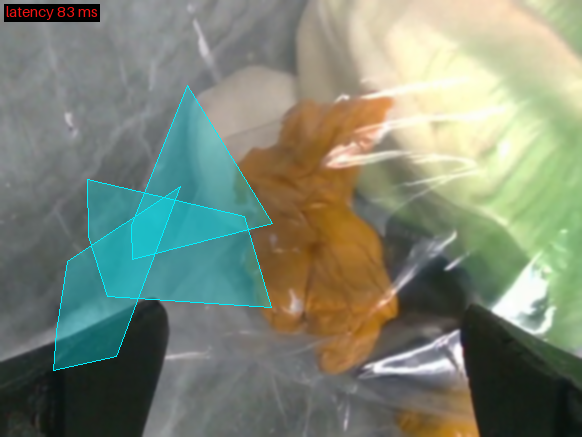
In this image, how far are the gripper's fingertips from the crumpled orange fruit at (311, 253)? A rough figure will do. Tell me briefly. 16 mm.
